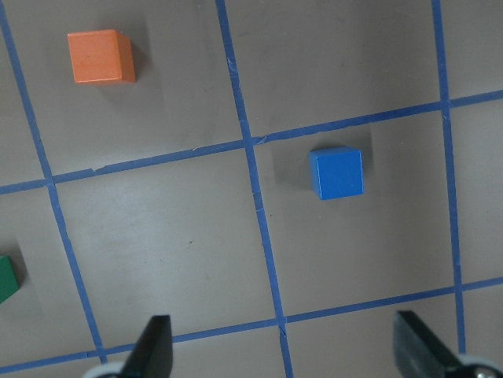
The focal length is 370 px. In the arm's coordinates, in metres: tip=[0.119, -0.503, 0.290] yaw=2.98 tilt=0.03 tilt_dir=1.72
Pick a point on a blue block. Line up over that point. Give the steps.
Blue block: at (338, 172)
Where the gripper would land: (261, 203)
Gap right in the image ≈ 0.081 m
Gap up in the image ≈ 0.040 m
Image right, in the arm's axes = (cos(yaw), sin(yaw)) = (cos(2.98), sin(2.98)) = (-0.987, 0.161)
Image up, in the arm's axes = (-sin(yaw), cos(yaw)) = (-0.161, -0.987)
Move = gap right × image right + gap up × image up = 0.081 × (-0.987, 0.161) + 0.040 × (-0.161, -0.987) = (-0.086, -0.026) m
Target = tip + move = (0.119, -0.503) + (-0.086, -0.026) = (0.033, -0.529) m
Distance to move = √((-0.086)² + (-0.026)²) = 0.090 m
Lined up already (within 0.02 m)? 0.090 ≥ 0.02, so no
